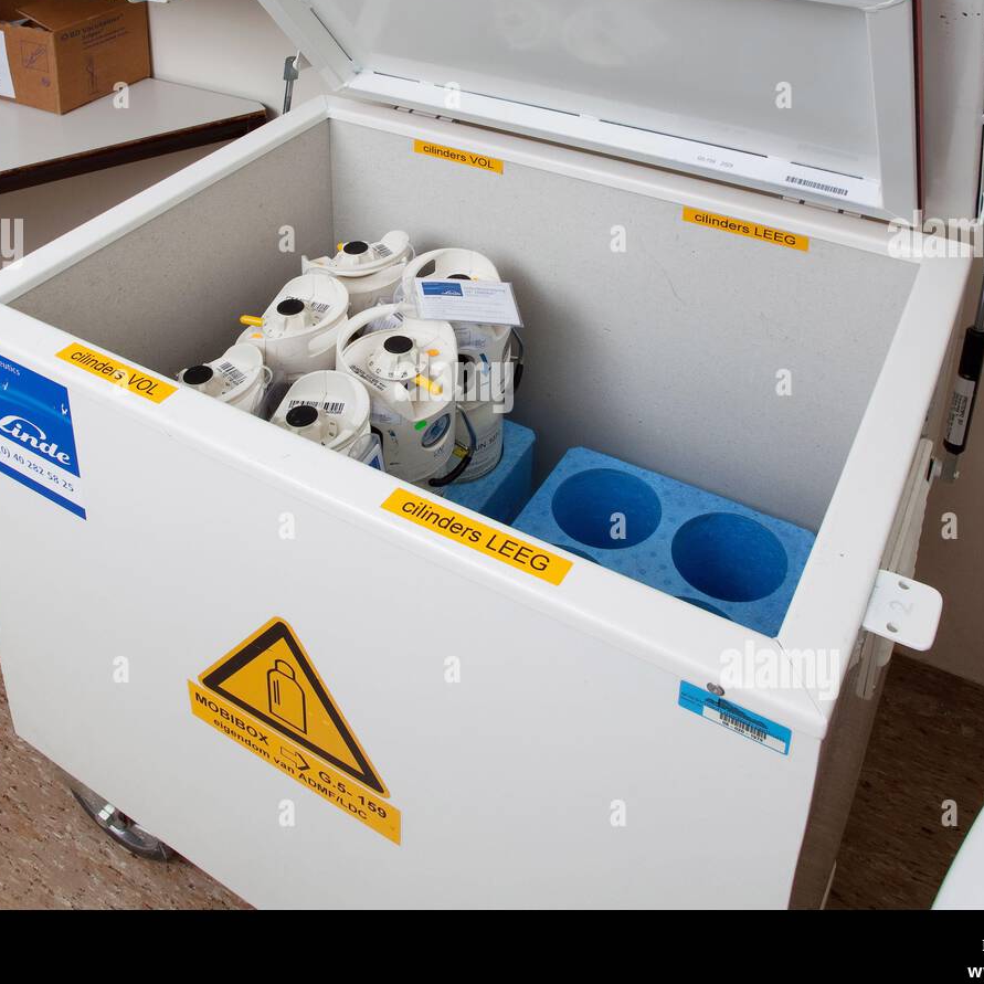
Where along the depth axis is the blue plastic container near x=670, y=536, counting from the camera?
Answer:
1.80 m
So is the cardboard box near x=0, y=34 further from the camera than 1 m, would you say? (yes/no)
Answer:
yes
Next: the spot at pixel x=551, y=355 or the spot at pixel x=231, y=558, which is closer to the camera?
Answer:
the spot at pixel x=231, y=558
Please report the distance between the lens and the spot at pixel x=61, y=550.
Answer:
1.71 m
Would you say the spot at pixel x=348, y=329 lies more than 2.6 m from where the camera is? (yes/no)
Answer:
no
What's the distance between the blue plastic container near x=670, y=536 and the spot at pixel x=231, y=558?
Answer:
0.52 m
